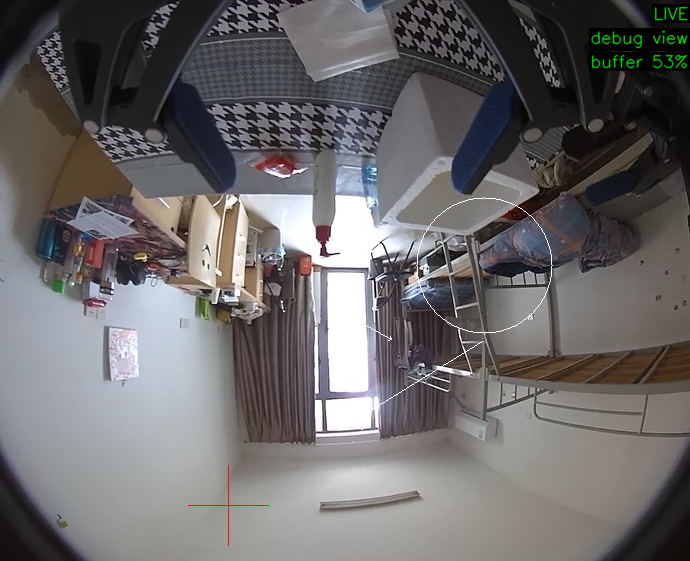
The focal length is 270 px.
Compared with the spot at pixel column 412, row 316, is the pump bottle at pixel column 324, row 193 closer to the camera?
Yes
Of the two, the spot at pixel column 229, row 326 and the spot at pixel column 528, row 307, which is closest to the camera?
The spot at pixel column 528, row 307
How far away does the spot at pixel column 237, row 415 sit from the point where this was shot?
10.7 ft
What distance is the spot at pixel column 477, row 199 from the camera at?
1.2 ft
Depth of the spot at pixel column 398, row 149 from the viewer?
1.1 ft
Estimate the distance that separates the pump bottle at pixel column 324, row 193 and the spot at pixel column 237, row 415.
13.1 ft
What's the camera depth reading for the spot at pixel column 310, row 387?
11.6 ft
